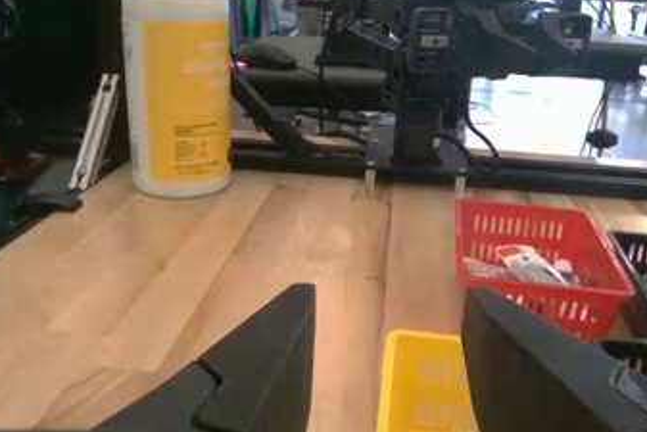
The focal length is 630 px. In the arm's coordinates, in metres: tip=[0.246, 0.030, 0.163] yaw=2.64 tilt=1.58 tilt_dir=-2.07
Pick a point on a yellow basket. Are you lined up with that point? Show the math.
Yellow basket: at (427, 419)
Where the gripper would land if it went straight down: below the picture
Offset right in the picture ≈ 0.044 m
Offset up in the picture ≈ 0.182 m
Picture right, in the arm's axes = (cos(yaw), sin(yaw)) = (cos(2.64), sin(2.64)) = (-0.877, 0.481)
Picture up, in the arm's axes = (-sin(yaw), cos(yaw)) = (-0.481, -0.877)
Move = offset right × picture right + offset up × picture up = 0.044 × (-0.877, 0.481) + 0.182 × (-0.481, -0.877) = (-0.126, -0.138) m
Goal = tip + move = (0.246, 0.030) + (-0.126, -0.138) = (0.120, -0.108) m
Length of the move = √((-0.126)² + (-0.138)²) = 0.187 m
Lined up (within 0.02 m)? 0.187 ≥ 0.02, so no
